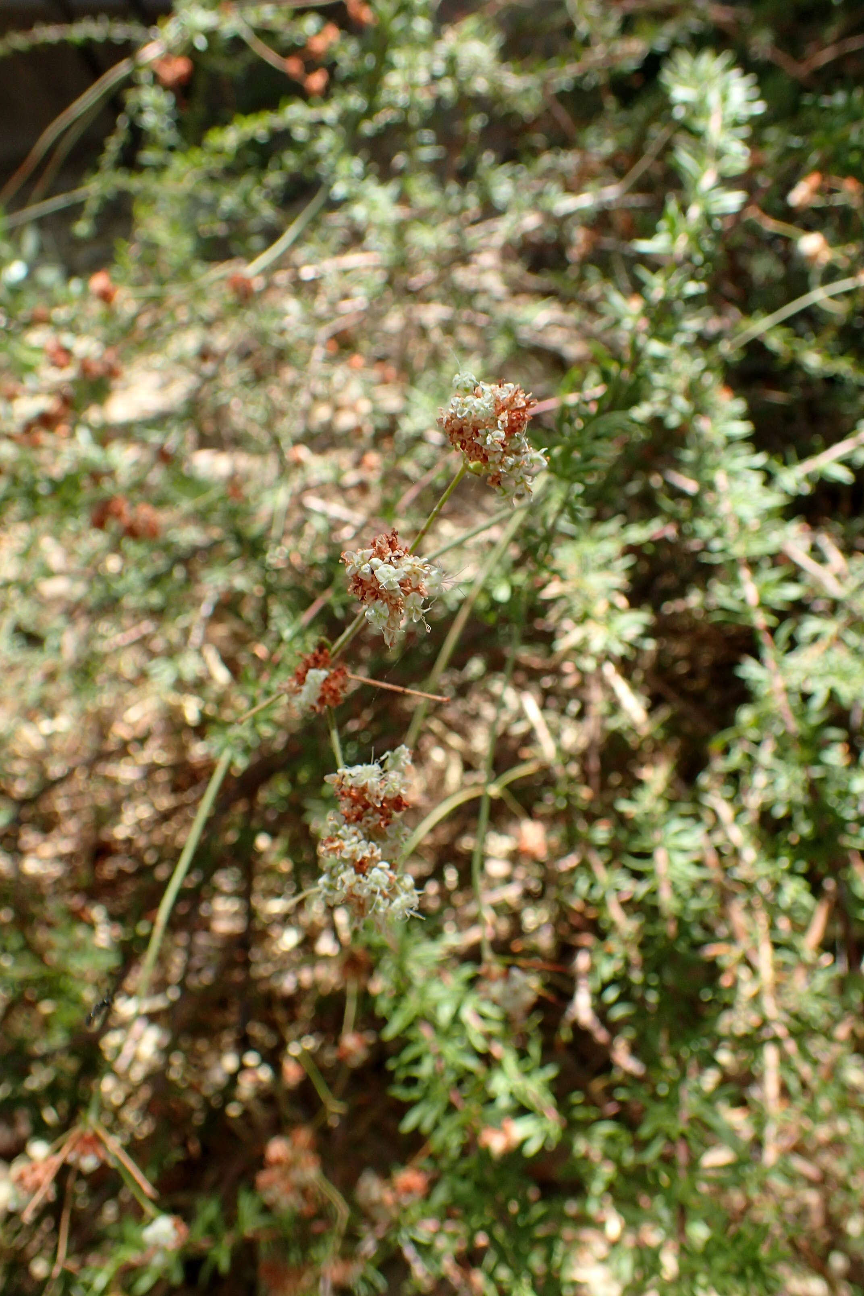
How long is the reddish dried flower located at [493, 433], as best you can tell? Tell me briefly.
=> About 0.9 inches.
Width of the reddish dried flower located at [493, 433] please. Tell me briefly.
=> Somewhere near 0.6 inches.
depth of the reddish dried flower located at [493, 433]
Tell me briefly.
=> I'd say 7.5 inches.
